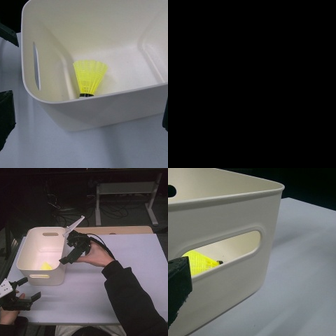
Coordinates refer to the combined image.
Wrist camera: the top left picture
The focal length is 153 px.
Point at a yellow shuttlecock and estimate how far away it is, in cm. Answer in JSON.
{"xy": [88, 77], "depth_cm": 27.3}
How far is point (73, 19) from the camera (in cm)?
27.7
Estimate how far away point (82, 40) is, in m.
0.319
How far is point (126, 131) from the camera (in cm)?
26.1
